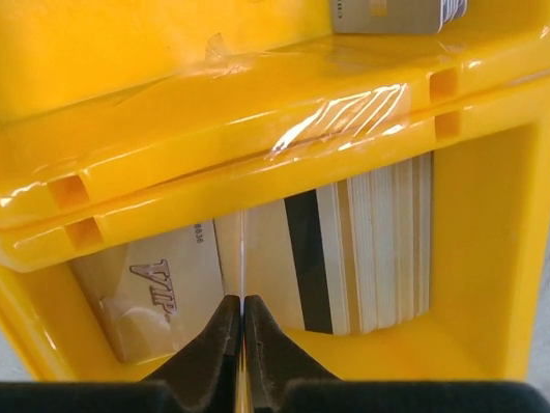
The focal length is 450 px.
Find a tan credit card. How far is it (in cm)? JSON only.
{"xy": [151, 280], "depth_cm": 19.2}
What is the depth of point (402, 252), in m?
0.199
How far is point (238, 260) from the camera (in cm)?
19.3
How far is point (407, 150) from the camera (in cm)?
10.9
